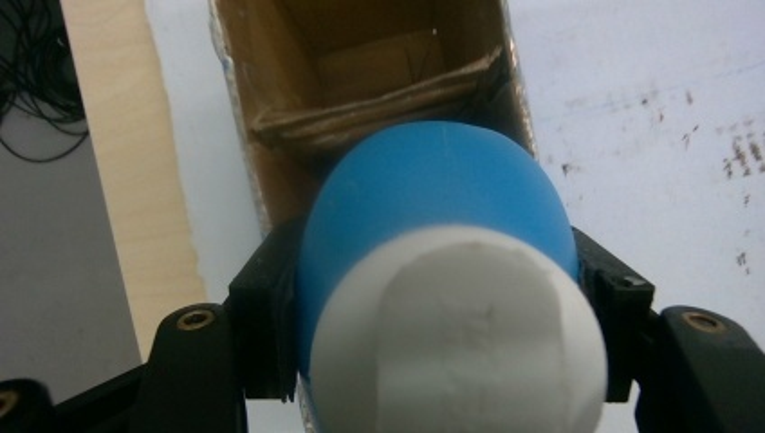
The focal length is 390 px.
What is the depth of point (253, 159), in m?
0.15
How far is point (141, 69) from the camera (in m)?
0.35
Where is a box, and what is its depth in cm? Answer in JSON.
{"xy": [343, 67], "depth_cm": 30.8}
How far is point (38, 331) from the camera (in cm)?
109.6
